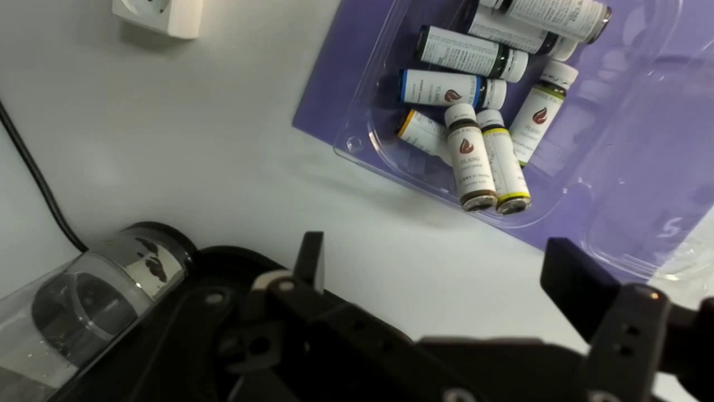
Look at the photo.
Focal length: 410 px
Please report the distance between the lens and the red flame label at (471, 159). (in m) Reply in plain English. In this image, the depth of the red flame label at (471, 159) is roughly 0.274 metres.
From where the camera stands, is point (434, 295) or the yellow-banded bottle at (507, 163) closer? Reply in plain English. Of point (434, 295) and the yellow-banded bottle at (507, 163), the camera is closer to the yellow-banded bottle at (507, 163).
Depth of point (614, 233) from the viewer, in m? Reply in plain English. The distance between the lens and point (614, 233) is 0.334 metres.
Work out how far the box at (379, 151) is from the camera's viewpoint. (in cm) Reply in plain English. The box at (379, 151) appears at a camera distance of 33.9 centimetres.
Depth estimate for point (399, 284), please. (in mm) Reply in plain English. The distance from the camera to point (399, 284) is 377 millimetres.
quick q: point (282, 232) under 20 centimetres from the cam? no
